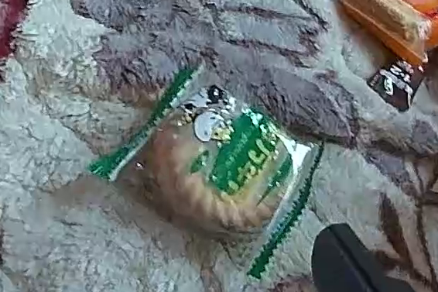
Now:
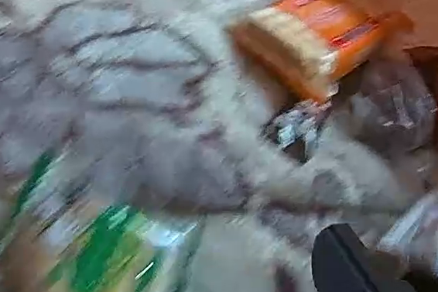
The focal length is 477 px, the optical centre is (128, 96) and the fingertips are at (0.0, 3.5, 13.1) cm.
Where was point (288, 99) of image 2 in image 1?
[388, 59]
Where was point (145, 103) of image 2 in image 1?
[269, 43]
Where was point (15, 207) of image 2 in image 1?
[155, 112]
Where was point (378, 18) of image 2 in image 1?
out of view
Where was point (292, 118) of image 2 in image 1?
[393, 73]
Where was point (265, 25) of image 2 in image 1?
out of view
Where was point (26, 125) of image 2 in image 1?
[164, 47]
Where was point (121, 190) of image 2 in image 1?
[252, 105]
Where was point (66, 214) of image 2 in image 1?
[211, 110]
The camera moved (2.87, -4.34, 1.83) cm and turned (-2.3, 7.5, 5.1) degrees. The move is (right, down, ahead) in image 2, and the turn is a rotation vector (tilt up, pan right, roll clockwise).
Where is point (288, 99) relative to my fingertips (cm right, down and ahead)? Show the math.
Match in image 1: (388, 59)
Lens distortion: too large to triangulate
Depth ≈ 23.8 cm
Right of the camera ≈ 8.3 cm
Down from the camera ≈ 0.2 cm
From the fingertips = (right, down, depth) − fingertips = (8.3, 0.2, 23.8) − (0.0, 3.5, 13.1) = (8.3, -3.3, 10.7) cm
Between the fingers? no
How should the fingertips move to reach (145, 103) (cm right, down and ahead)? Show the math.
Match in image 1: (269, 43)
Lens distortion: small
Corrected for the turn = (269, 43) rotated by (2.3, -7.5, -5.1) degrees = (198, 16)
Shift in y = 16 − 103 = -87 px
Pixels from centre = 16 − 96 = -80 px
Depth = (focal length × move down − pixels from centre × move ahead) ÷ shift = (477 × (-4.34) − (-80) × 1.83) ÷ (-87) = (-2070.18 − (-146.4)) ÷ (-87) = -1923.78 ÷ (-87) = 22.1 cm
Right of the camera = (x − centre x) × depth ÷ focal length = (145 − 128) × 22.1 ÷ 477 = 0.8 cm
Down from the camera = (y − centre y) × depth ÷ focal length = (103 − 96) × 22.1 ÷ 477 = 0.3 cm
From the fingertips = (right, down, depth) − fingertips = (0.8, 0.3, 22.1) − (0.0, 3.5, 13.1) = (0.8, -3.2, 9.0) cm
Between the fingers? no
